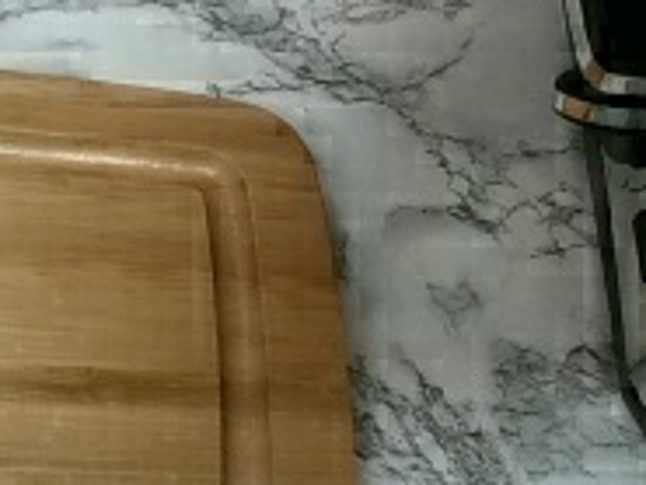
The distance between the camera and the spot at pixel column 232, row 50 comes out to 275 mm.
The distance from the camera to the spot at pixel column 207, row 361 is 225 mm.
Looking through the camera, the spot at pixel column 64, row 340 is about 223 mm away.
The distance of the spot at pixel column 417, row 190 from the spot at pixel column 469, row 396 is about 53 mm.
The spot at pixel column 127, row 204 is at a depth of 236 mm.
